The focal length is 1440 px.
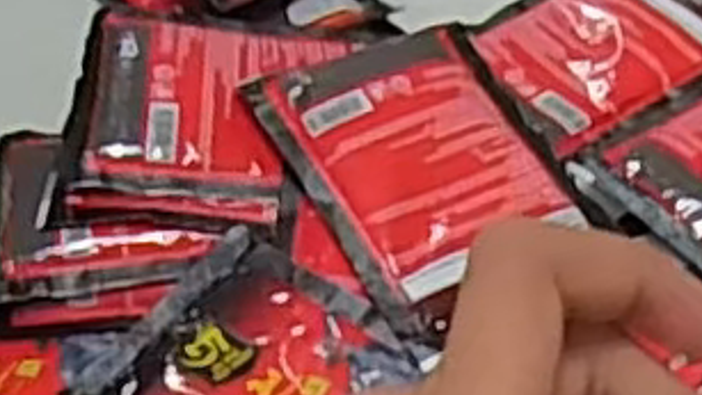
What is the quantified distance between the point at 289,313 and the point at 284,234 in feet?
0.09

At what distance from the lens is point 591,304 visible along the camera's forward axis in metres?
0.24

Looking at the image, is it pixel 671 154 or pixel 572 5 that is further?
pixel 572 5

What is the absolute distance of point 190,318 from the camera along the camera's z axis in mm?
354

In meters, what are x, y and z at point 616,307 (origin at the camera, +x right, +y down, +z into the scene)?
(0.045, 0.019, 0.244)

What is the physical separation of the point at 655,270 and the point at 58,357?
0.17 metres

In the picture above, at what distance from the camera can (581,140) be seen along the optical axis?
1.345ft

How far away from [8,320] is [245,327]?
68 mm

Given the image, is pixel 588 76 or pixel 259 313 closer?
pixel 259 313

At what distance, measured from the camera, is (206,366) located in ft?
1.11

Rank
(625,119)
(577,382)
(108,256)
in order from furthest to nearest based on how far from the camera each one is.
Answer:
(625,119)
(108,256)
(577,382)

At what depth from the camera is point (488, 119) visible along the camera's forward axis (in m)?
0.38

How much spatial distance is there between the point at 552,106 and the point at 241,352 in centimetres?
13.0

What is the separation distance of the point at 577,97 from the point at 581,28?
0.101 ft

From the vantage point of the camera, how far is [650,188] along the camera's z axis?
0.38m

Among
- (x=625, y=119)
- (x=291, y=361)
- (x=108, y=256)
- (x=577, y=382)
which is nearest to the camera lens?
(x=577, y=382)

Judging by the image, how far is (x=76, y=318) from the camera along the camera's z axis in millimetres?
373

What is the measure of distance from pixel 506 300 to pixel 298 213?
5.91 inches

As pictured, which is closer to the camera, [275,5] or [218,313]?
[218,313]

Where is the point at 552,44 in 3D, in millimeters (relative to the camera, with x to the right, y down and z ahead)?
(61, -46, 437)

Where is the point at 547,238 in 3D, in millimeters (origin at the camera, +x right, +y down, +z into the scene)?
(33, 7, 239)

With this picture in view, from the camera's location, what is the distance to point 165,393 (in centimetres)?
33.3

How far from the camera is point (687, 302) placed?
25.1 centimetres
